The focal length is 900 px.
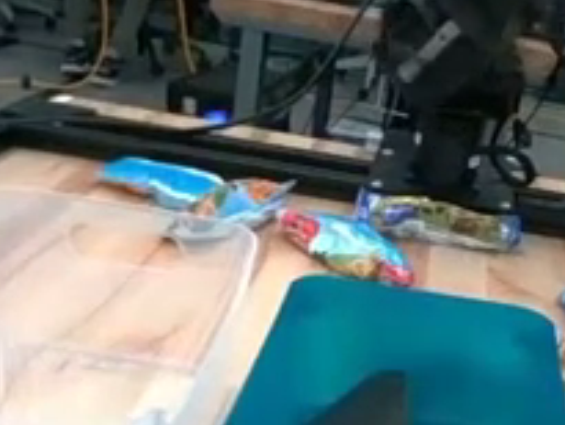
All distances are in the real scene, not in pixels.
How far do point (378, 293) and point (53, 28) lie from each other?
3896 mm

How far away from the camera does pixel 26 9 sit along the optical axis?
161.62 inches

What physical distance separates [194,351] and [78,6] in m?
3.61

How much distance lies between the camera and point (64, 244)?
0.62 m

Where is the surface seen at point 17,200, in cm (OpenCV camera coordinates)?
(-18.4, -0.8, 68.3)

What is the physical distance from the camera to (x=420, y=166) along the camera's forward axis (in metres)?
0.75

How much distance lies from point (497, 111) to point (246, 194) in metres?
0.21

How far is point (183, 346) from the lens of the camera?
1.649ft

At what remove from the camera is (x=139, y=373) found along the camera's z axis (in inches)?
18.52

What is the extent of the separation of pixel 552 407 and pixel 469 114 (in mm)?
400

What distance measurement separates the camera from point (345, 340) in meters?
0.45

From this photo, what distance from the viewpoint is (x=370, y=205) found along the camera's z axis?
700mm

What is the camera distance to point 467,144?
734 millimetres

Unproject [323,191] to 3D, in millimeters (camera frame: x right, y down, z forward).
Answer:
(39, -17, 776)

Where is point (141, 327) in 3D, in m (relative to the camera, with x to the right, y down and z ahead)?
(-0.076, 0.065, 0.520)

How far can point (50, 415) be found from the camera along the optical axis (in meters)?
0.43
